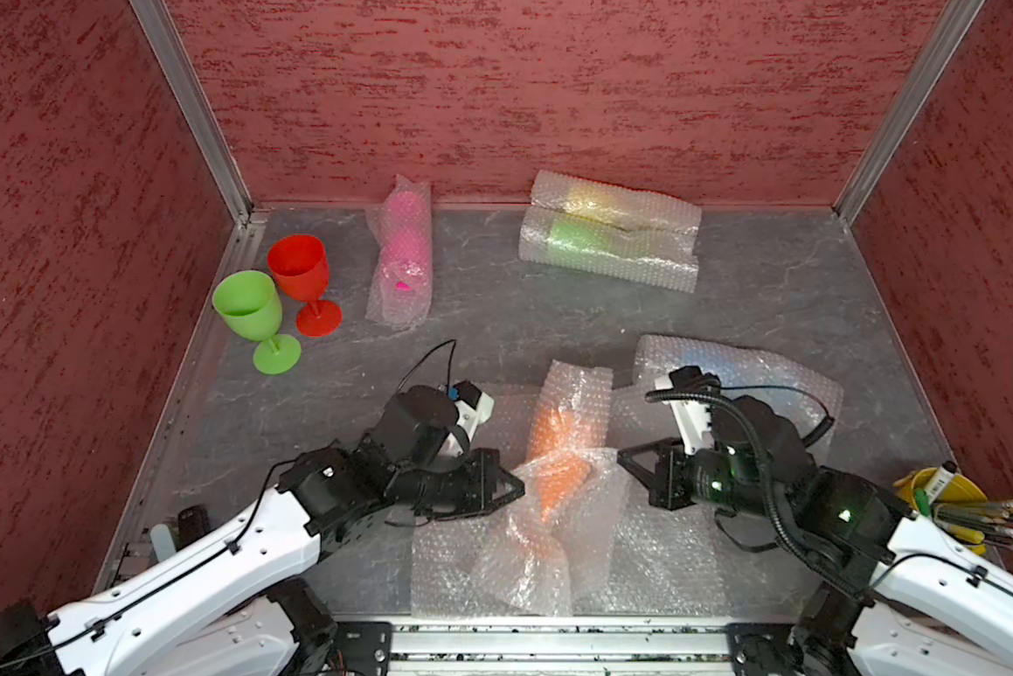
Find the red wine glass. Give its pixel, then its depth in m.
(300, 264), 0.955 m
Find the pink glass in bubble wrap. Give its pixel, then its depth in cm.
(401, 271), 103.2 cm
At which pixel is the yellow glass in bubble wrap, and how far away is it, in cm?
(623, 207), 112.7 cm
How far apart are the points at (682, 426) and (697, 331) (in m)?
0.402
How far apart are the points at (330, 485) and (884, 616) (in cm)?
56.4
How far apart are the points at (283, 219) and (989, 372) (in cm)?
119.2
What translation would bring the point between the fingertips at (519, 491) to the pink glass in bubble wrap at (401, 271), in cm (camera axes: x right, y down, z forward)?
-19.2, -25.9, 28.4
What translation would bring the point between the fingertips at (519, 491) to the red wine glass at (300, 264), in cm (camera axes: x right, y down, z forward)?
-33.0, -27.0, 20.6
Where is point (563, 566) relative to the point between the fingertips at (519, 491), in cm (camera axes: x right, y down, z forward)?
5.0, 7.6, -2.4
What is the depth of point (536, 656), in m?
0.773
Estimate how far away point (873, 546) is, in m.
0.524
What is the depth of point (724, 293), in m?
1.115
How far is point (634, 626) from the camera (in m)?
0.791
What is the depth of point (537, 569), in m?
0.705
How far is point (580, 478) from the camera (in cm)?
76.4
